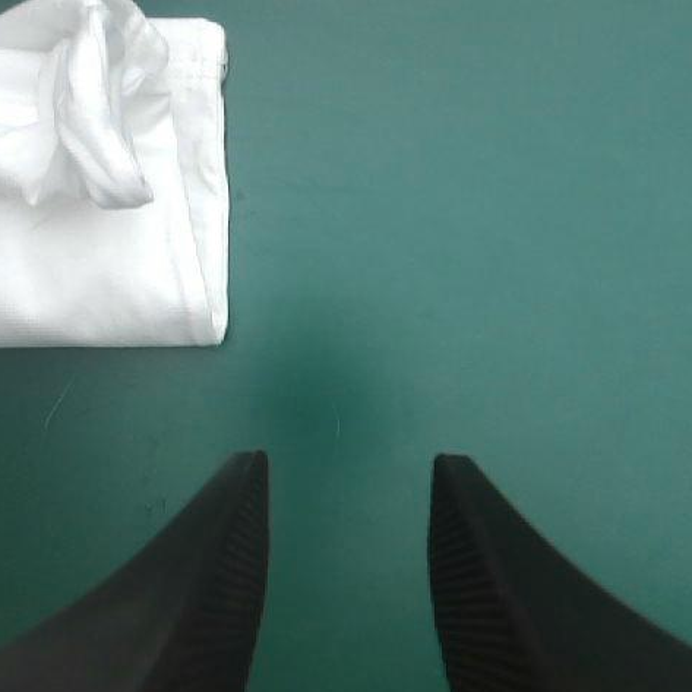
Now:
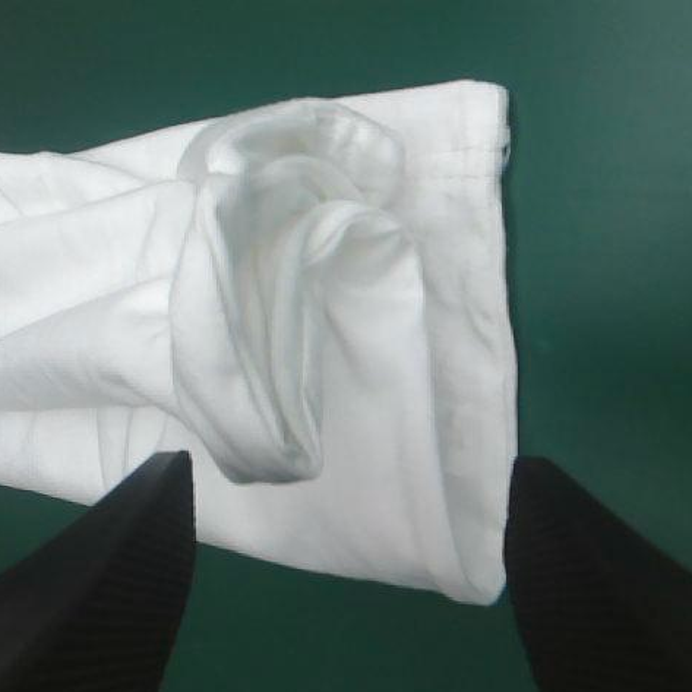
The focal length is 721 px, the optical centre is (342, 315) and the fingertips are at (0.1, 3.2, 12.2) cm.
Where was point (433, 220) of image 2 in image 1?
[177, 105]
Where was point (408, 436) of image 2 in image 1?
[174, 225]
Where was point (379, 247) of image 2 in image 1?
[154, 105]
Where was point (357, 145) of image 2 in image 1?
[143, 35]
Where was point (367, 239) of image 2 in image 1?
[150, 94]
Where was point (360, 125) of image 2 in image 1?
[146, 22]
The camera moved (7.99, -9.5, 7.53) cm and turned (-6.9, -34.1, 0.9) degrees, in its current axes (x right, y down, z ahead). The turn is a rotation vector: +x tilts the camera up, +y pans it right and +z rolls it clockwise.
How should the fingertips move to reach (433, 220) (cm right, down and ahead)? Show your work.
Same point in image 1: (177, 105)
Lens distortion: small
Without the rotation = (177, 105) rotated by (6.9, 34.1, -0.9) degrees = (620, -8)
Parallax in y = -8 − 220 = -228 px
Pixels from centre = -8 − 315 = -323 px
Depth = (focal length × move down − pixels from centre × move ahead) ÷ parallax = (721 × (-9.5) − (-323) × 7.53) ÷ (-228) = (-6849.5 − (-2432.19)) ÷ (-228) = -4417.31 ÷ (-228) = 19.4 cm
Right of the camera = (x − centre x) × depth ÷ focal length = (433 − 342) × 19.4 ÷ 721 = 2.4 cm
Down from the camera = (y − centre y) × depth ÷ focal length = (220 − 315) × 19.4 ÷ 721 = -2.6 cm
From the fingertips = (right, down, depth) − fingertips = (2.4, -2.6, 19.4) − (0.1, 3.2, 12.2) = (2.3, -5.8, 7.2) cm
If I closed now, would that point be between the fingertips? no
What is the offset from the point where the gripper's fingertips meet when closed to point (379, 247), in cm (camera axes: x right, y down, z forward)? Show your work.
Same point in image 1: (154, 105)
Lens distortion: small
Without the rotation = (154, 105) rotated by (6.9, 34.1, -0.9) degrees = (595, -3)
Parallax in y = -3 − 247 = -250 px
Pixels from centre = -3 − 315 = -318 px
Depth = (focal length × move down − pixels from centre × move ahead) ÷ parallax = (721 × (-9.5) − (-318) × 7.53) ÷ (-250) = (-6849.5 − (-2394.54)) ÷ (-250) = -4454.96 ÷ (-250) = 17.8 cm
Right of the camera = (x − centre x) × depth ÷ focal length = (379 − 342) × 17.8 ÷ 721 = 0.9 cm
Down from the camera = (y − centre y) × depth ÷ focal length = (247 − 315) × 17.8 ÷ 721 = -1.7 cm
From the fingertips = (right, down, depth) − fingertips = (0.9, -1.7, 17.8) − (0.1, 3.2, 12.2) = (0.8, -4.9, 5.6) cm
If I closed now, would that point be between the fingertips? no
